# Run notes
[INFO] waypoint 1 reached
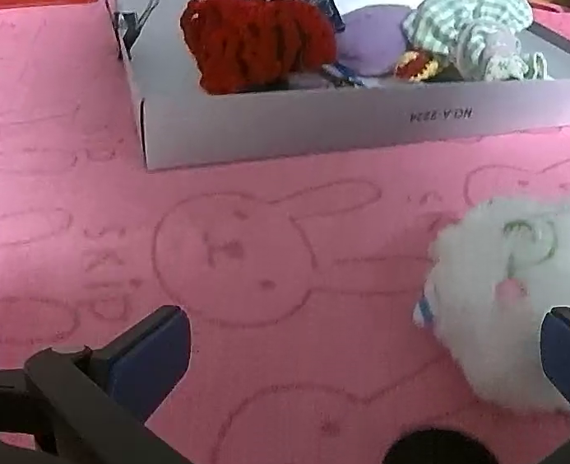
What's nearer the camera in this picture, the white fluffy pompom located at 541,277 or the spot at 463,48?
The white fluffy pompom located at 541,277.
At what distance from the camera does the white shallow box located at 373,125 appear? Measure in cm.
About 29.8 cm.
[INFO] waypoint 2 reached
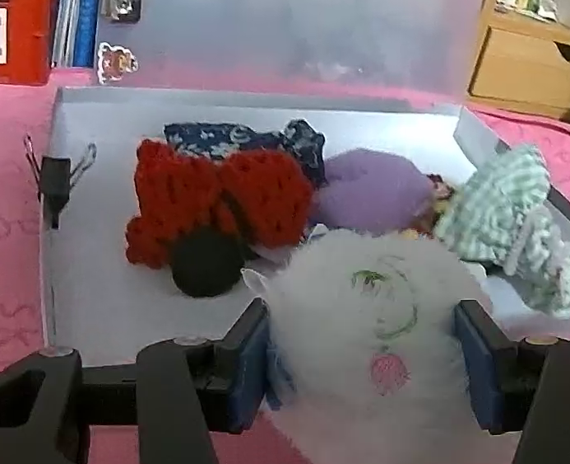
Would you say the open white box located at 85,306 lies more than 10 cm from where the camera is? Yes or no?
Yes
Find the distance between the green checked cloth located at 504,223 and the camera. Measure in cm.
The green checked cloth located at 504,223 sits about 30.0 cm away.
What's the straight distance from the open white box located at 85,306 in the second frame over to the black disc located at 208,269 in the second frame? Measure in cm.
Around 5.8 cm, point to point.
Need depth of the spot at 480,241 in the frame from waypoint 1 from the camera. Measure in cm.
Roughly 18.5 cm from the viewpoint.
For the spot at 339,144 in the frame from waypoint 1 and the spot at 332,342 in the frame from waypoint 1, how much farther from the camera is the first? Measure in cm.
The spot at 339,144 in the frame from waypoint 1 is 9.9 cm farther back.
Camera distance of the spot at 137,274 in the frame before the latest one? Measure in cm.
22.1 cm from the camera.
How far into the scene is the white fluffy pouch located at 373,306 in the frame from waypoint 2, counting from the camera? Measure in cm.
Depth: 14.1 cm.
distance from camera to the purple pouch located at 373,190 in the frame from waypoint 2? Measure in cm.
The depth is 33.5 cm.
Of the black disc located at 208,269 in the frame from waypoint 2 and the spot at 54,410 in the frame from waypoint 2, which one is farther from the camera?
the black disc located at 208,269 in the frame from waypoint 2
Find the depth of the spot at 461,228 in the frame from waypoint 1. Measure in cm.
It's roughly 19.2 cm from the lens.
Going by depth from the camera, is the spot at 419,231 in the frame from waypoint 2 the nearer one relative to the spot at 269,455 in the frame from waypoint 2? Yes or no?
No
